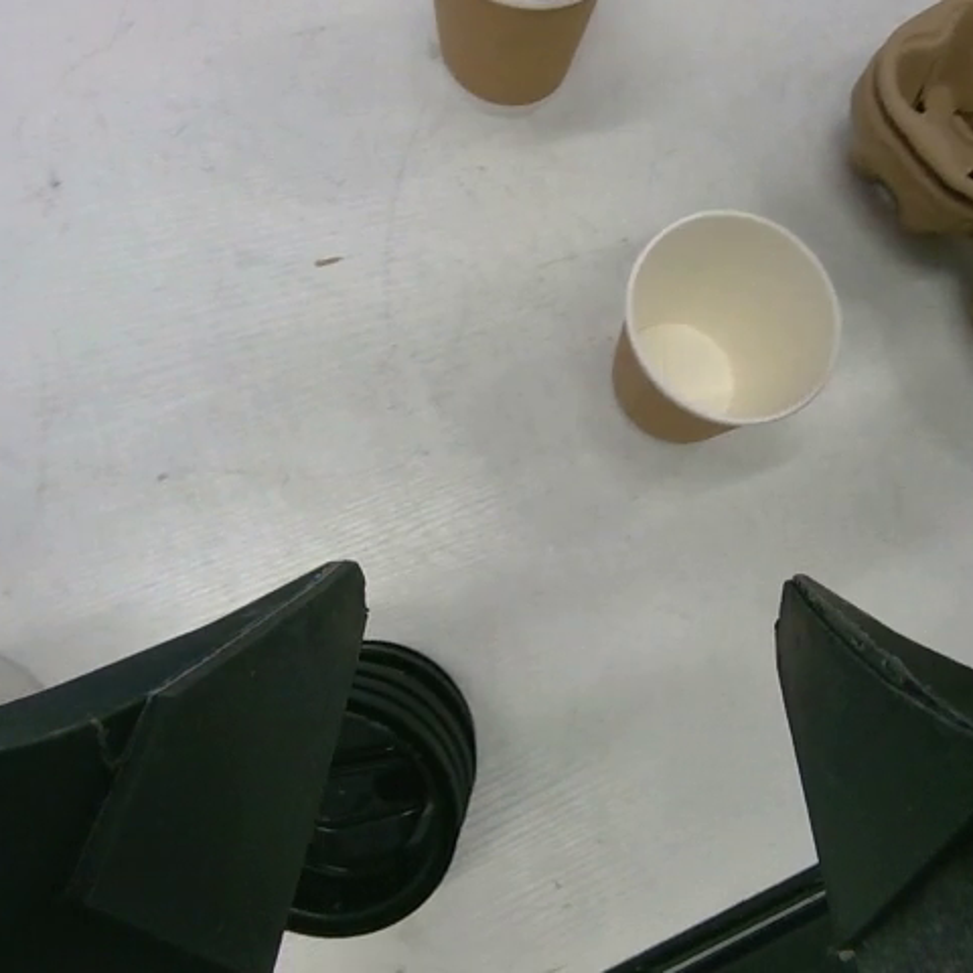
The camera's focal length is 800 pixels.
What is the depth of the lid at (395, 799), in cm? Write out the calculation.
Physical span ≈ 9.7 cm
Endpoints: (359, 934), (432, 663)
Span in pixels = √((432 - 359)² + (934 - 663)²) = 281 px
Depth = focal length × physical span / span in pixels = 800 × 9.7 / 281 = 27.6 cm
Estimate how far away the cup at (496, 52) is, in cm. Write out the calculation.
Physical span ≈ 6.3 cm
Endpoints: (442, 52), (574, 52)
Span in pixels = 574 - 442 = 132 px
Depth = focal length × physical span / span in pixels = 800 × 6.3 / 132 = 38.2 cm
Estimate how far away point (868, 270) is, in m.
0.428
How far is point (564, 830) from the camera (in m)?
0.349
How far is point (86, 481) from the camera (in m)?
0.337
